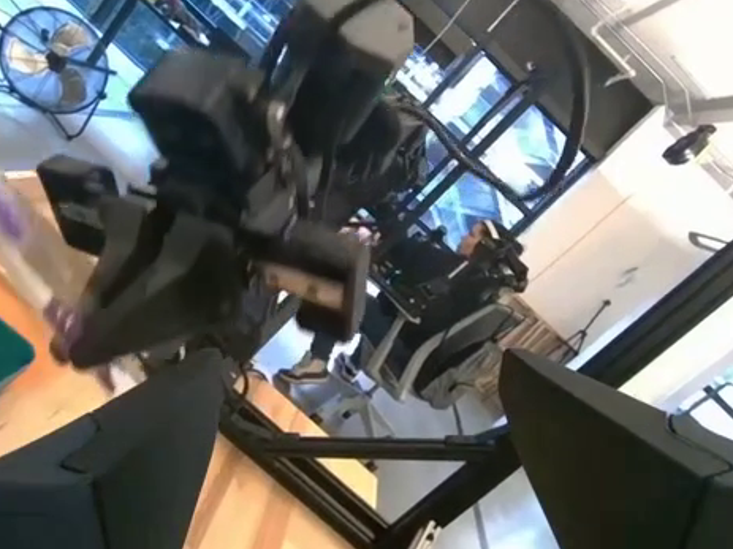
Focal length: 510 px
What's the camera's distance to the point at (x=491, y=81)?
The camera is 4431 millimetres from the point at (x=491, y=81).
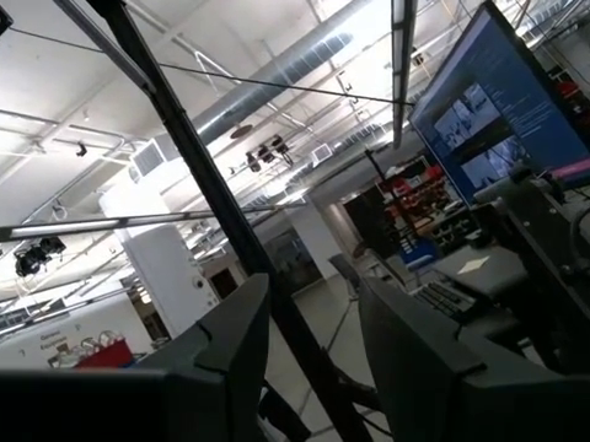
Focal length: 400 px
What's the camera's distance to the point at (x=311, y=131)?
The camera is 5332 millimetres from the point at (x=311, y=131).
